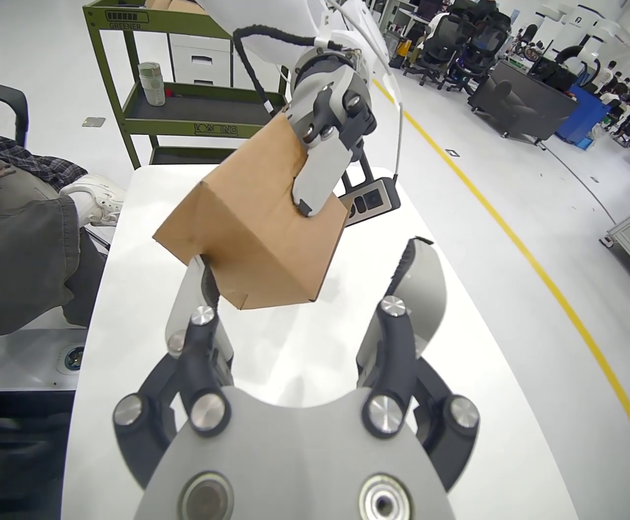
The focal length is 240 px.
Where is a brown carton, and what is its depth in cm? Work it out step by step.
Pixel: (269, 255)
Edges: (213, 170), (323, 280)
Span in pixels = √((323 − 213)² + (280 − 170)²) = 156 px
Real span ≈ 7.9 cm
Depth = focal length × real span ÷ span in pixels = 240 × 7.9 ÷ 156 = 12.2 cm
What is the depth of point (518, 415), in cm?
30.7
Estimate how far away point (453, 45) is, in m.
2.964
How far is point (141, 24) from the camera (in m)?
0.543
